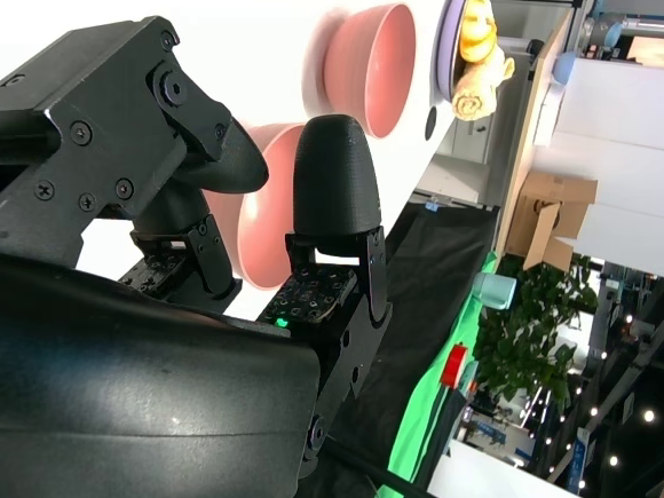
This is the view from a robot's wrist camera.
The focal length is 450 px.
Input: Depth check: which is nearer the camera, the point at (265, 242) or the point at (389, 36)?
Output: the point at (265, 242)
Input: How much more distant than the pink bowl at (252, 215) is the point at (390, 52)?
Output: 3.9 inches
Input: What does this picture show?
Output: A black robotic gripper is held close to two pink bowls on a white surface, with a cluttered indoor space behind.
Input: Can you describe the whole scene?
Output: A black gripper with rounded fingertips fills the left side of the view, next to two pink bowls on a white surface. Beyond them are a purple dish holding yellow and tan food-like items, an open cardboard box, a black cloth and something bright green. A leafy plant and small lights are visible in the background, and the view is turned on its side.
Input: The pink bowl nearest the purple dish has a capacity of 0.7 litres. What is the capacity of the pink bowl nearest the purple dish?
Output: Its capacity is 0.7 litres.
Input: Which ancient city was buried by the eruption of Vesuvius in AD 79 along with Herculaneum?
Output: Pompeii
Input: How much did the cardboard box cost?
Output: Can't tell from the photo.
Input: Which has the larger distance to the camera, the point at (94, 242) or the point at (276, 187)?
Output: the point at (276, 187)
Input: Need depth of the point at (409, 42) from the camera.
Output: 17.6 inches
